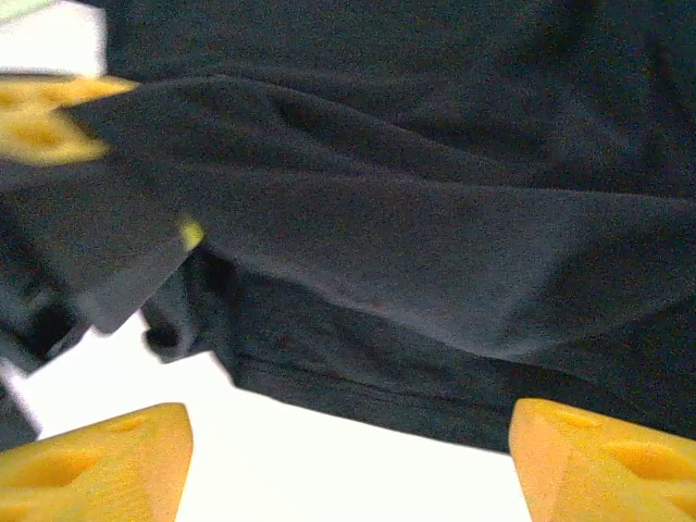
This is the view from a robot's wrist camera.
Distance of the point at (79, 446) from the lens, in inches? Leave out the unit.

2.8

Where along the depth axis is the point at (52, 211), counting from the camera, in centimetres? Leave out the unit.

8.9

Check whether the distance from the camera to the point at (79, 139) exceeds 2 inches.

Yes.

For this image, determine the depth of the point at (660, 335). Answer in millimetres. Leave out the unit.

203

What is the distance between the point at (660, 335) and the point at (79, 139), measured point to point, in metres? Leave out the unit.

0.246

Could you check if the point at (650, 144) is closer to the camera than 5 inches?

No.

